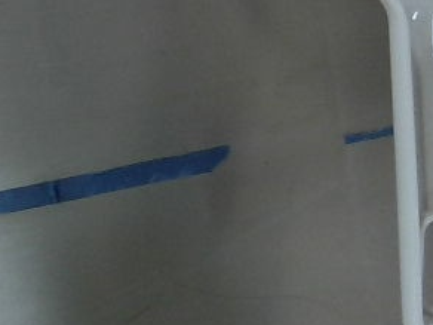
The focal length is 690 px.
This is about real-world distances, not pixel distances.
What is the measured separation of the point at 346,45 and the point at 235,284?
4.66 inches

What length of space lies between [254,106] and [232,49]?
0.088ft

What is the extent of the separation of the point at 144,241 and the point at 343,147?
0.324 feet

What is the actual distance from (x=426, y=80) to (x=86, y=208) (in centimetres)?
15.4

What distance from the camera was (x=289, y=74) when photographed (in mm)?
307

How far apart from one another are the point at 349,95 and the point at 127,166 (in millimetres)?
104

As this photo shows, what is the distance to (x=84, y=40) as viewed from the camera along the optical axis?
0.301m

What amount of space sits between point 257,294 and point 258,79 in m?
0.097

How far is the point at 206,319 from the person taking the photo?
0.311m

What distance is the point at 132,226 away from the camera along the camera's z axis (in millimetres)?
307

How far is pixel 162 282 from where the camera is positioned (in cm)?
30.9

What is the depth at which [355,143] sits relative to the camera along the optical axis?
31.1cm

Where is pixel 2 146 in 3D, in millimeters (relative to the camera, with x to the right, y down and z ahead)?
(-94, -7, 302)

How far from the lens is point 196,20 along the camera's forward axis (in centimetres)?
30.4

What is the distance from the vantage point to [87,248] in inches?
12.06

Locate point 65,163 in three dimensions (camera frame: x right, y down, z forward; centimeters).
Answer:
(-6.6, 0.1, 30.4)

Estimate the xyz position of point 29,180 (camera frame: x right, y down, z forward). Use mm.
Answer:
(-83, 8, 303)

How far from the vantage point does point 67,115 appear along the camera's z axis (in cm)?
30.3
